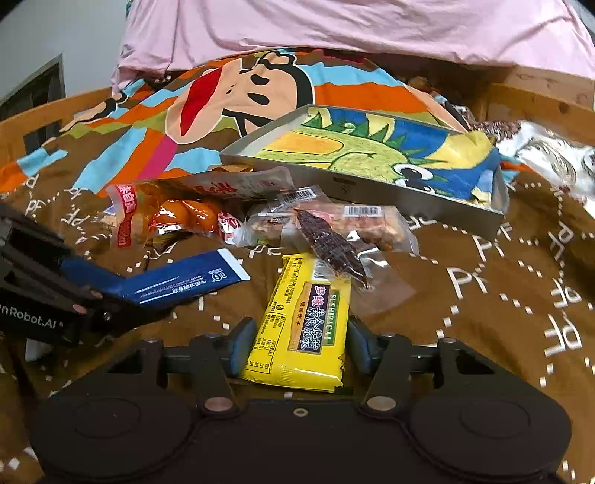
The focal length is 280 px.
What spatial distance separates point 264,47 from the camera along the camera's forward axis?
0.560 m

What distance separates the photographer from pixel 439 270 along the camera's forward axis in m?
0.171

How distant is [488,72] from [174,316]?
32.85 inches

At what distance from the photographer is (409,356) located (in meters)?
0.080

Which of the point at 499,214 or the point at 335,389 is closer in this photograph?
the point at 335,389

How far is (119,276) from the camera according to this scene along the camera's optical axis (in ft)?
0.533

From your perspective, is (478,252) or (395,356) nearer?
(395,356)

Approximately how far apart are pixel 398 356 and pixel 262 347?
0.215 ft

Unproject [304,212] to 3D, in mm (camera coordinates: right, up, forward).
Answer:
(3, 36, 220)

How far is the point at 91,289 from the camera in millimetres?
108

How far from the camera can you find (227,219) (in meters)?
0.246

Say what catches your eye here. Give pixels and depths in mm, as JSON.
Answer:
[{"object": "pink sheet", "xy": [334, 26], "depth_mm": 516}, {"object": "yellow packet", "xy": [305, 328], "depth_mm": 131}, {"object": "orange-and-red bag", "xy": [174, 220], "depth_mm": 219}]

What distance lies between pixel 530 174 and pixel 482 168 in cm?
8.5

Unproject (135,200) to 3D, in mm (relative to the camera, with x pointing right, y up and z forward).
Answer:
(-135, 47, 195)

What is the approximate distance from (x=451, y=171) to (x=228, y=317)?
1.112 ft

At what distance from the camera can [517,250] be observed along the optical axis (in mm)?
189

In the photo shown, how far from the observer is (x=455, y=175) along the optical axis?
12.59 inches

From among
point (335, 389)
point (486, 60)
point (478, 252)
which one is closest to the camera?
point (335, 389)
